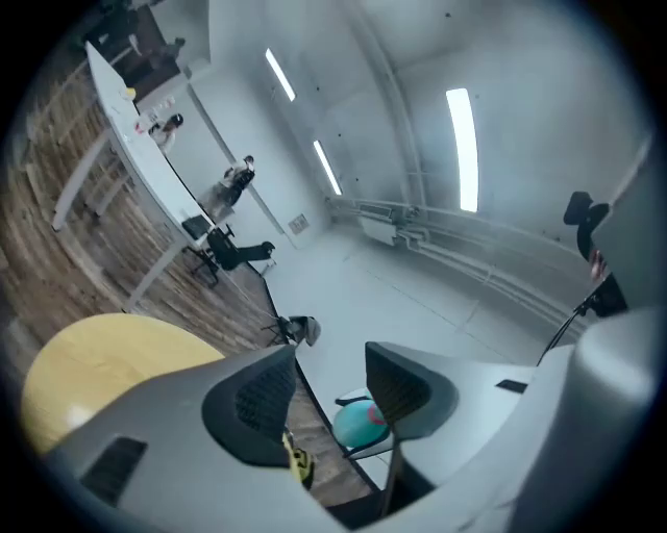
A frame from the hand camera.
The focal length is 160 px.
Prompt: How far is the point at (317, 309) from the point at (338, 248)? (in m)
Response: 2.04 m

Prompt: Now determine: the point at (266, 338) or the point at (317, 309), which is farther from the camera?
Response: The point at (317, 309)

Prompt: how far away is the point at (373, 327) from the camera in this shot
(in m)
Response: 2.62 m

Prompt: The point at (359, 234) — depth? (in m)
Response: 4.75 m

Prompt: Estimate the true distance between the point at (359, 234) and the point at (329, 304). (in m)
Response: 2.42 m

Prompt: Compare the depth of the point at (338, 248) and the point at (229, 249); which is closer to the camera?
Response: The point at (229, 249)

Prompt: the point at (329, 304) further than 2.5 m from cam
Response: Yes

